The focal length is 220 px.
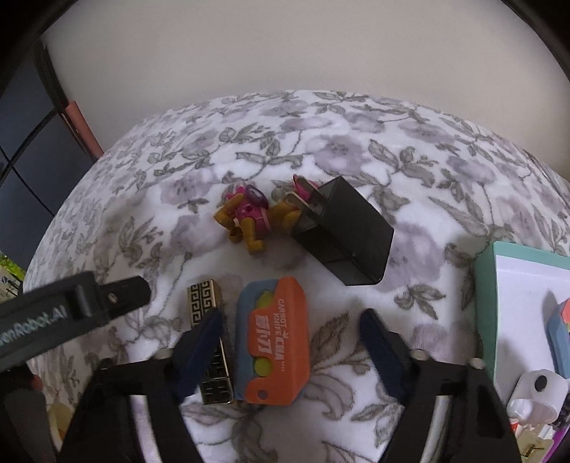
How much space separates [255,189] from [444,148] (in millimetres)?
215

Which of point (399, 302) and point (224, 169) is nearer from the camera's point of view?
point (399, 302)

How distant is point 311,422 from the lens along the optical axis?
93 mm

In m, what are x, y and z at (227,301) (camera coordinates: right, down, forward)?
(-0.041, 0.034, 0.140)

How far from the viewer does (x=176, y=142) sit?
0.981 ft

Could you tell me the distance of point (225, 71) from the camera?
1.124 ft

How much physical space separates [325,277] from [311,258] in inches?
0.66

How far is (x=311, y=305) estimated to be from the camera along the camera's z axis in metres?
0.129

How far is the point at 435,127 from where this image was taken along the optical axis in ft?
0.678

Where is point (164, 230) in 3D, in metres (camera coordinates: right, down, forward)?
(-0.121, -0.020, 0.187)

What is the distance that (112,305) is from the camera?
79mm

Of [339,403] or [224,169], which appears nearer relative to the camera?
[339,403]

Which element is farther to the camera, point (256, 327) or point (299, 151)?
point (299, 151)

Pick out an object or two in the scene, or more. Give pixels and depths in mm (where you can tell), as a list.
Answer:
- black rectangular box (351, 232): 106 mm
- orange-and-blue toy knife case (274, 342): 102 mm
- floral blanket (356, 150): 197 mm
- teal-rimmed tray (485, 285)
- gold patterned bar (203, 301): 127 mm

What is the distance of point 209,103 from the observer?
38.6 cm

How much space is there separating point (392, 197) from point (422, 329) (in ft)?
0.329

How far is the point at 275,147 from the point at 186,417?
0.847 feet

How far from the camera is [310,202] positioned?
117mm
